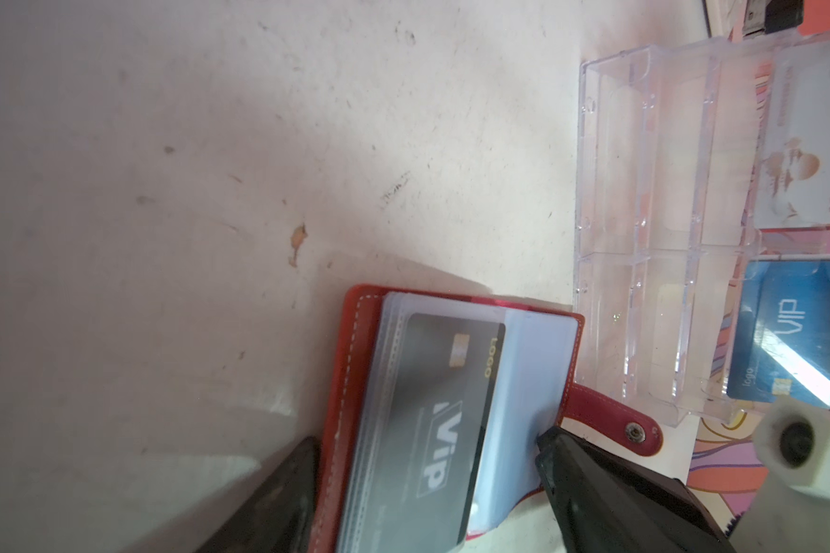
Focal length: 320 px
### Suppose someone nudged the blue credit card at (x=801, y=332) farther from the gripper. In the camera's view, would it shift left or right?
right

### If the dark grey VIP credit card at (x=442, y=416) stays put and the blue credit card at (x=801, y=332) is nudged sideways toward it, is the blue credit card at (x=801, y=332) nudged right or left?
left

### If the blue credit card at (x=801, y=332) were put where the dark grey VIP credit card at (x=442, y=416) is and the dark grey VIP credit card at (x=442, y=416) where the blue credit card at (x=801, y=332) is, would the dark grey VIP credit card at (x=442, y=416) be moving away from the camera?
yes

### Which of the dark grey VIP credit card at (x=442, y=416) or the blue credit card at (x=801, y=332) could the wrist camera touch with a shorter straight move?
the dark grey VIP credit card

